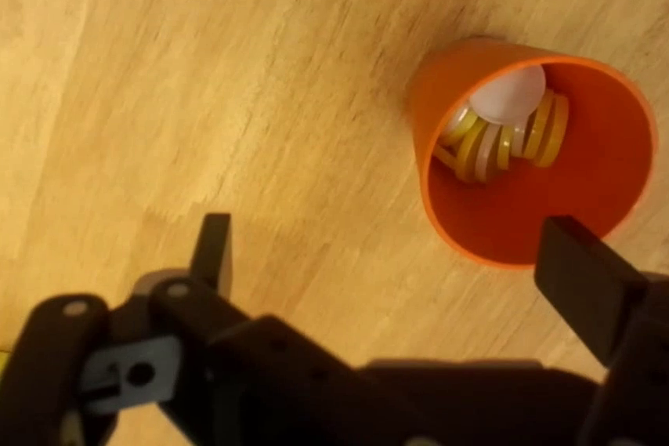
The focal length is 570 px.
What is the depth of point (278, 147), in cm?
28.4
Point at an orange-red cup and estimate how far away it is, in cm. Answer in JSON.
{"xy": [486, 217], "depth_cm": 22.9}
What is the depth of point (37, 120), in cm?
28.1
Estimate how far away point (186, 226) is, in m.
0.304
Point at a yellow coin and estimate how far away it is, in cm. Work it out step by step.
Location: (549, 149)
Endpoints: (543, 166), (565, 97)
Size in the image = √((565 - 543)² + (166 - 97)²) = 72 px
Real size ≈ 2.8 cm
Depth = focal length · real size / size in the image = 570 · 2.8 / 72 = 22.2 cm
